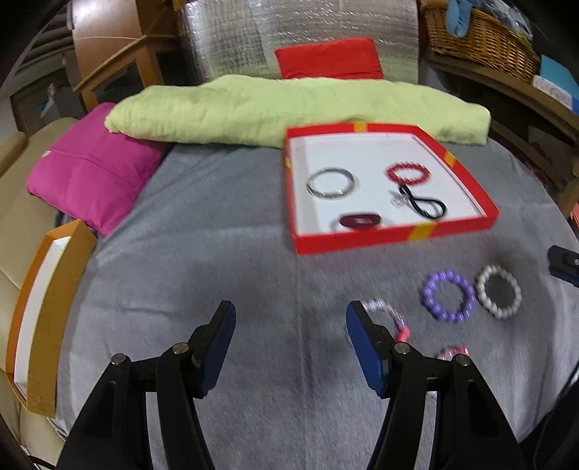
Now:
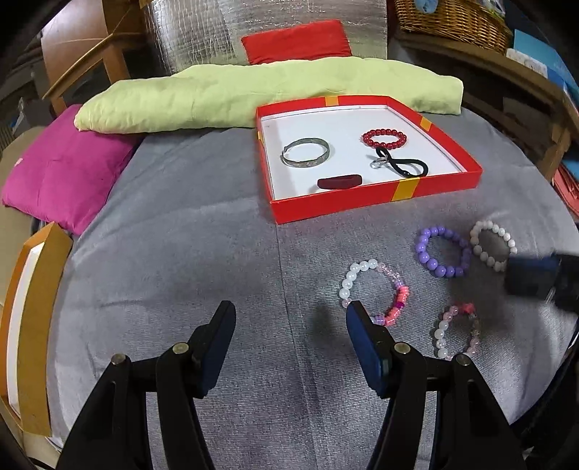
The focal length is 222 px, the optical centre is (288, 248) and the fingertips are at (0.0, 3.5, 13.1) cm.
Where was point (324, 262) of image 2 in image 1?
[337, 298]
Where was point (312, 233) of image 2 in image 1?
[329, 268]
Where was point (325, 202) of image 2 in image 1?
[344, 239]
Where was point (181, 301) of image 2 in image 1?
[203, 318]
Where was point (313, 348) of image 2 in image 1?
[316, 375]
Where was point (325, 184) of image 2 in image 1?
[346, 221]
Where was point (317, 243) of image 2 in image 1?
[332, 279]
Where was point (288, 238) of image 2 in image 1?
[307, 271]
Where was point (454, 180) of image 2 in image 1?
[470, 224]
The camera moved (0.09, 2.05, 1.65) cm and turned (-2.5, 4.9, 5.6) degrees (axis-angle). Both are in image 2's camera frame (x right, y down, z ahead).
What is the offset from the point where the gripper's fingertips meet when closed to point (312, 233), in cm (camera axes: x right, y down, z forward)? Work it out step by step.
Same point in image 1: (329, 268)
Lens distortion: small
With the camera's turn undone = (329, 268) rotated by (2.5, -4.9, -5.6) degrees = (311, 255)
Shift in y = 255 − 233 = 22 px
Pixels from centre = 255 − 248 = 7 px
Depth = (focal length × move down − pixels from centre × move ahead) ÷ shift = (222 × 2.05 − 7 × 1.65) ÷ 22 = (455.1 − 11.55) ÷ 22 = 443.55 ÷ 22 = 20.2 cm
Right of the camera = (x − centre x) × depth ÷ focal length = (312 − 288) × 20.2 ÷ 222 = 2.2 cm
Down from the camera = (y − centre y) × depth ÷ focal length = (233 − 248) × 20.2 ÷ 222 = -1.4 cm
From the fingertips = (right, down, depth) − fingertips = (2.2, -1.4, 20.2) − (0.0, 3.5, 13.1) = (2.2, -4.9, 7.1) cm
Between the fingers? no
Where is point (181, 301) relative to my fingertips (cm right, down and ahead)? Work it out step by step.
Same point in image 1: (203, 318)
Lens distortion: too large to triangulate
Depth by eye ≈ 16.9 cm
Right of the camera ≈ -9.1 cm
Down from the camera ≈ 4.5 cm
From the fingertips = (right, down, depth) − fingertips = (-9.1, 4.5, 16.9) − (0.0, 3.5, 13.1) = (-9.1, 1.0, 3.8) cm
Between the fingers? no
